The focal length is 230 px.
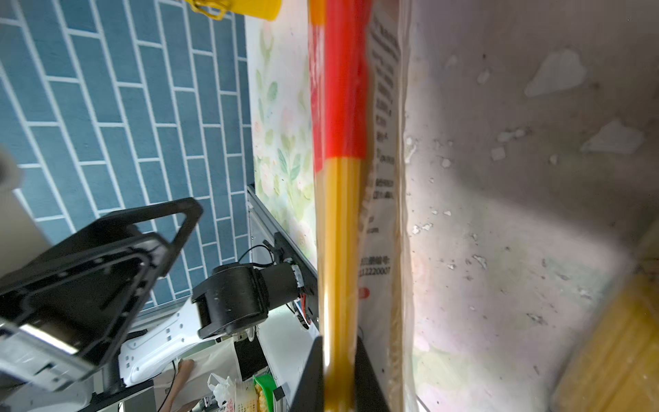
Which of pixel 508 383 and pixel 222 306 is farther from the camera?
pixel 222 306

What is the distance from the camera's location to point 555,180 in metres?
0.115

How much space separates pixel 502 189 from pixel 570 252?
4.2 centimetres

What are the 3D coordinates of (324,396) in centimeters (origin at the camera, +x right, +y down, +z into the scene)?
(-0.2, 5.2, 7.0)

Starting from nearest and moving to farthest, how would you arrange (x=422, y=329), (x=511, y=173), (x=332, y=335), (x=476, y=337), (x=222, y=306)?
(x=332, y=335), (x=511, y=173), (x=476, y=337), (x=422, y=329), (x=222, y=306)

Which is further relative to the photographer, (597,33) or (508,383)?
(508,383)

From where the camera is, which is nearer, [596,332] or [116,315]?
[596,332]

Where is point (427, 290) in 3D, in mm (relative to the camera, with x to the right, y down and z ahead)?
(78, 60, 189)

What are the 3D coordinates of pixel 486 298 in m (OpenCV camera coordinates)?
(0.101, 0.053, 0.152)

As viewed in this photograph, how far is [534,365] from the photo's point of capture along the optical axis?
0.441 ft

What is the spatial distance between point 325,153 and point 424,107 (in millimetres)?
134

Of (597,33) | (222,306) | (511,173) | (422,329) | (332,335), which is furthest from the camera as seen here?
(222,306)

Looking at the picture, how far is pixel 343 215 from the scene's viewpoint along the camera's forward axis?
0.211 ft

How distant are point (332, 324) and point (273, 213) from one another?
42.7 centimetres

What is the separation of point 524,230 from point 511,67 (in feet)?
0.269

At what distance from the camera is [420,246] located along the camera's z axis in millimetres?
188

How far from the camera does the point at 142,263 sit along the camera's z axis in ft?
0.462

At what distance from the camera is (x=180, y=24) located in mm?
410

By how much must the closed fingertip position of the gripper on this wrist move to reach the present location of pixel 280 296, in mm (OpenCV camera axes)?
(-79, 70, 261)

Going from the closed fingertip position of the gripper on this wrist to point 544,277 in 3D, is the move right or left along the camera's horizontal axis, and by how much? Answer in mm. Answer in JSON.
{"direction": "right", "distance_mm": 114}

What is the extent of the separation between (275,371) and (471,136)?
31.21 inches

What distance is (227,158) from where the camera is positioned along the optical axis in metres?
0.548

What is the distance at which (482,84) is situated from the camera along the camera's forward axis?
5.28 inches

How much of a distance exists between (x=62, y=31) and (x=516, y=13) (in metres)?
0.565

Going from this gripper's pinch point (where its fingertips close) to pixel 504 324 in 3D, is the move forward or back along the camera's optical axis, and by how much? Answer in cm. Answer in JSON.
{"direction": "forward", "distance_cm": 5.0}

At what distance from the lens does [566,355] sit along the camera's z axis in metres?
0.122

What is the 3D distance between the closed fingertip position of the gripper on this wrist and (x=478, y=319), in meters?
0.119
